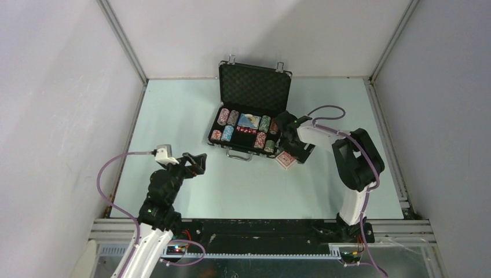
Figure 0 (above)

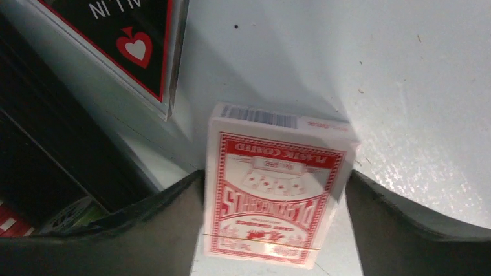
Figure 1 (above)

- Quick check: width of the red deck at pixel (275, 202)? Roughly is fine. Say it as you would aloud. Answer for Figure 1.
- six centimetres
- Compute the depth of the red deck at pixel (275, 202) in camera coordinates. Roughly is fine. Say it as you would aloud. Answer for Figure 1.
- thirteen centimetres
